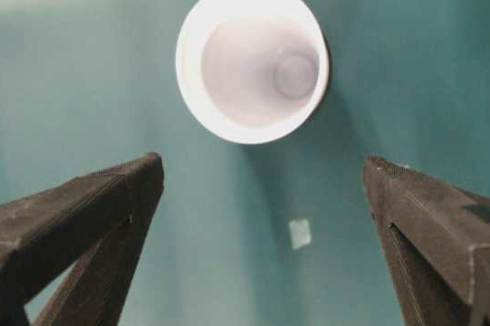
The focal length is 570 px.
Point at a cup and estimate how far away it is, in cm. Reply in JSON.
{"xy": [253, 62], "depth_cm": 32.5}
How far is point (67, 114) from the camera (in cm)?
36.9
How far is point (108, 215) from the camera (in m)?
0.09
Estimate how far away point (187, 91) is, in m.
0.28
